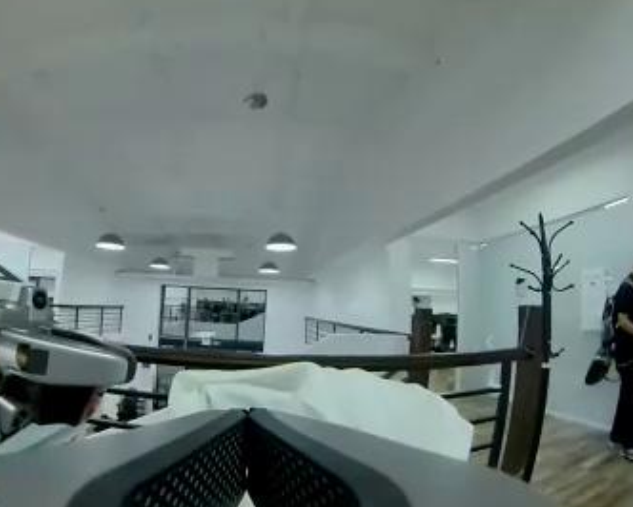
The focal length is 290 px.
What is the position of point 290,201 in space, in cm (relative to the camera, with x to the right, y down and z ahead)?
(-50.3, -106.5, 580.8)

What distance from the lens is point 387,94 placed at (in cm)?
321.1

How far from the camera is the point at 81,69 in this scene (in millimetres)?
2181

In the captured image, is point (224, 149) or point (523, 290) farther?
point (224, 149)

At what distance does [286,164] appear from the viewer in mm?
4621

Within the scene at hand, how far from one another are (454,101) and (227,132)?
2.780 m

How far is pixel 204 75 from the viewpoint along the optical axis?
8.913 ft

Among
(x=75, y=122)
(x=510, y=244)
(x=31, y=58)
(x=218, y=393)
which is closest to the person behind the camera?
(x=218, y=393)

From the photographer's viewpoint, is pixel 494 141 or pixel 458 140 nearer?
pixel 494 141

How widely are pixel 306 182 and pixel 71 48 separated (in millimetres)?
4017

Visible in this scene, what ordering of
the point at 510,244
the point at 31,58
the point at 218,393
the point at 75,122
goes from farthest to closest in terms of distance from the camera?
the point at 510,244
the point at 75,122
the point at 31,58
the point at 218,393

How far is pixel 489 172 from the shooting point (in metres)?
2.133

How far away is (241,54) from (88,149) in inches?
113.72

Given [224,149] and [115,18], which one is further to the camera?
[224,149]

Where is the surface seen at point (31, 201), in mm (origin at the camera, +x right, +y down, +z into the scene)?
(-4981, -1043, 3580)

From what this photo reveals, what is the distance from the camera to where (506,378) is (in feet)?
5.272

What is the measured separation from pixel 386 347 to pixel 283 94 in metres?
3.087

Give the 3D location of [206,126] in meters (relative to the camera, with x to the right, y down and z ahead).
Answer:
(-1.414, -1.736, 3.536)

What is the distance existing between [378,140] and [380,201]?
2.743ft

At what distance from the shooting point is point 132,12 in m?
1.788

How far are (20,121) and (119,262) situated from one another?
12.952 ft

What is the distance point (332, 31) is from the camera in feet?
7.721

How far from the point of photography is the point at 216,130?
11.936 feet
